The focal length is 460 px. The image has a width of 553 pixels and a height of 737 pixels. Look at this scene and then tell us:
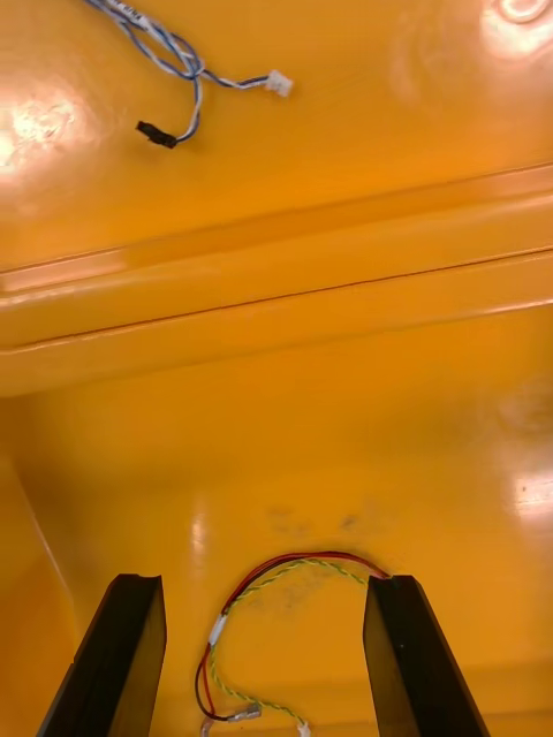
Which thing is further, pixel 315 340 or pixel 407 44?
pixel 407 44

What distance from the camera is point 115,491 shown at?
22.6cm

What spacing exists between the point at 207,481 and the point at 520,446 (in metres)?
0.147

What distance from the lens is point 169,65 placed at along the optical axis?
16.0 centimetres

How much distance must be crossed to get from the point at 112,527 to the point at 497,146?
24.3 centimetres

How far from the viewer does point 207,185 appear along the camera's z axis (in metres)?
0.175

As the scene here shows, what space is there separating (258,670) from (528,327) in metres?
0.238

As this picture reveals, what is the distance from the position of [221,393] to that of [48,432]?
0.285 ft

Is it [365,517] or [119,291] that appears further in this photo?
[365,517]

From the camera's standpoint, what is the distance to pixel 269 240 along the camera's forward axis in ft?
0.420

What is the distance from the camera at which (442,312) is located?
124 mm

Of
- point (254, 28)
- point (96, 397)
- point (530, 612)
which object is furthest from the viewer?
point (530, 612)

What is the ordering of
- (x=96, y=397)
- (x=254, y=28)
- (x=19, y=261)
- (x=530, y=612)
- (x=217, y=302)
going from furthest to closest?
(x=530, y=612), (x=96, y=397), (x=19, y=261), (x=254, y=28), (x=217, y=302)

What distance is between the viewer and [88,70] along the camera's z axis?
0.163 meters

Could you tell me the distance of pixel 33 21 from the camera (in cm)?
15.9

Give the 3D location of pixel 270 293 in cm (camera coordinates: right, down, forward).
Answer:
(0.1, -2.0, 12.4)

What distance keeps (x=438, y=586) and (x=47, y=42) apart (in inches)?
11.70

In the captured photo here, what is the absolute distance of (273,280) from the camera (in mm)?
123

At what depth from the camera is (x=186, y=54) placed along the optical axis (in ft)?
0.520

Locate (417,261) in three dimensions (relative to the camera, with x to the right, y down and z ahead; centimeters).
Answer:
(4.0, -2.8, 11.9)

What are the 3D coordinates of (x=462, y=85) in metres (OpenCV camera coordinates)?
(0.070, -0.101, 0.161)

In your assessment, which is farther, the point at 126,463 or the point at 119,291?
the point at 126,463
